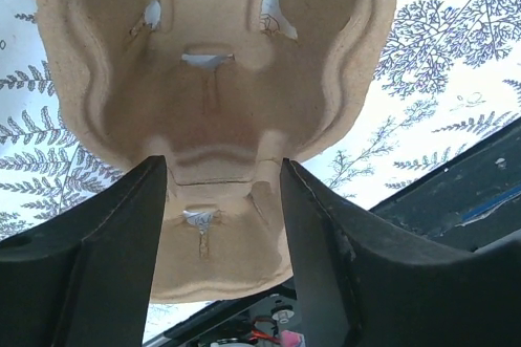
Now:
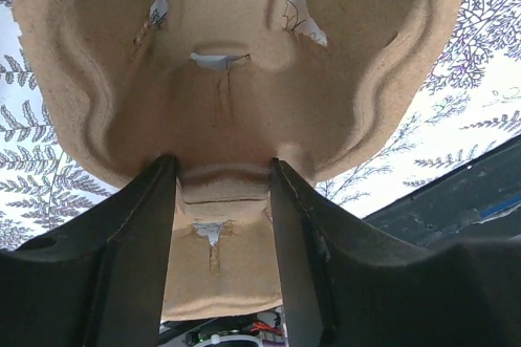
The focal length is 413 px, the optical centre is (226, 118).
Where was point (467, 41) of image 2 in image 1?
[428, 51]
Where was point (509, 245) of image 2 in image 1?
on the gripper
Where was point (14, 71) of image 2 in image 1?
[35, 80]
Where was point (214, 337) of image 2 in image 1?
[213, 345]
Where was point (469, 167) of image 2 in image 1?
[445, 169]
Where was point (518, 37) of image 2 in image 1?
[473, 47]
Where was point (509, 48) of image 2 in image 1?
[467, 57]
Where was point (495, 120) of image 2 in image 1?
[463, 123]
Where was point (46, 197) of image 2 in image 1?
[57, 198]
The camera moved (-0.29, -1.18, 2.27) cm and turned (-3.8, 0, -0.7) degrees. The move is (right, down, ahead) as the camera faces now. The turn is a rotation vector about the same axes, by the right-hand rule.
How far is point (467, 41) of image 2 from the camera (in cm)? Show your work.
Match in image 1: (428, 51)
Lens distortion: small
With the camera's turn undone = (428, 51) rotated by (3.8, 0, 0.7) degrees = (432, 25)
Shift in x = 432 - 467 = -35 px
Pixels from centre = 432 - 226 = 206 px
Depth = (focal length * move right - pixels from centre * move ahead) / shift = (413 * (-0.29) - 206 * 2.27) / (-35) = (-119.77 - 467.62) / (-35) = -587.39 / (-35) = 16.8 cm
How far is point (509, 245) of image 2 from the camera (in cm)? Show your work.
Match in image 1: it moves with the camera, so can't triangulate
Estimated depth ≈ 3.4 cm
